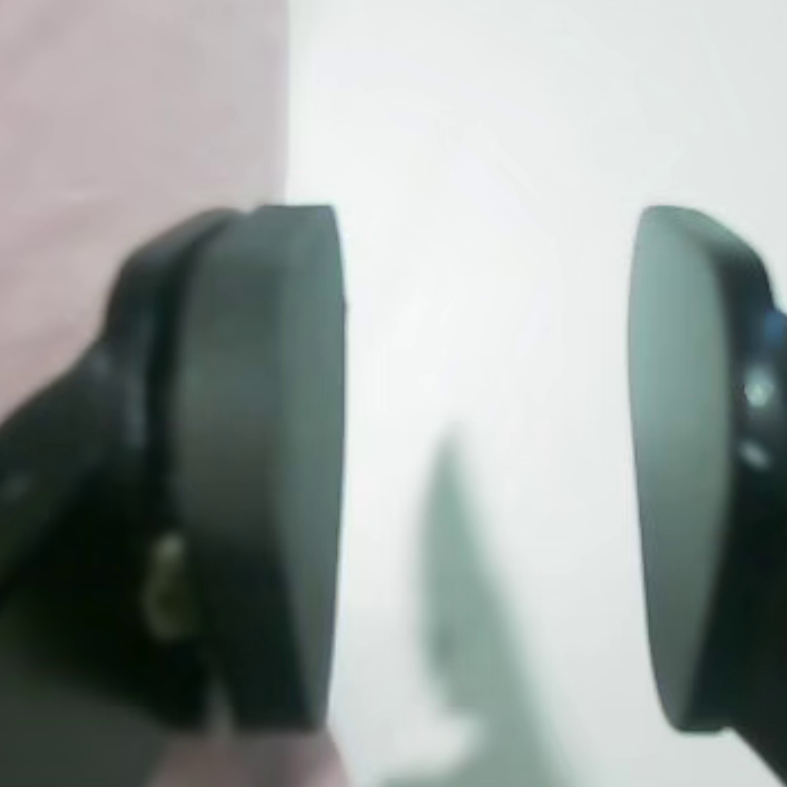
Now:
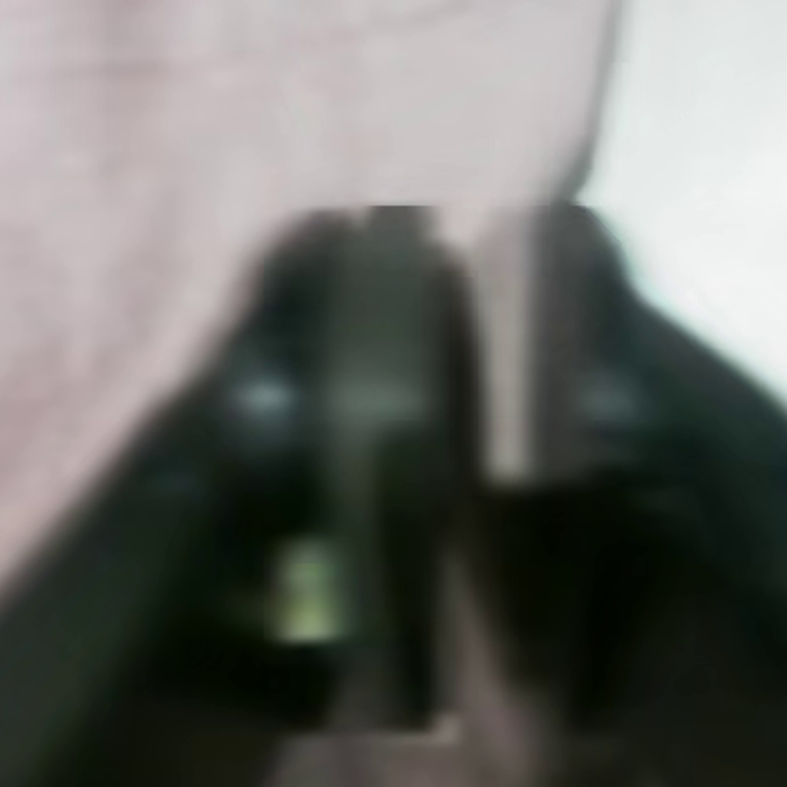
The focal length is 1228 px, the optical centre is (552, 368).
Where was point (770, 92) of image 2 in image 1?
out of view
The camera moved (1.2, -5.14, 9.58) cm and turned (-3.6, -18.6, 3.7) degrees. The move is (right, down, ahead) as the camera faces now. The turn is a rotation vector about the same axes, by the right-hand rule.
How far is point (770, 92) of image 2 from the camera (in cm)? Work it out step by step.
Same point in image 1: out of view, so can't triangulate
Estimated depth ~ 10.4 cm
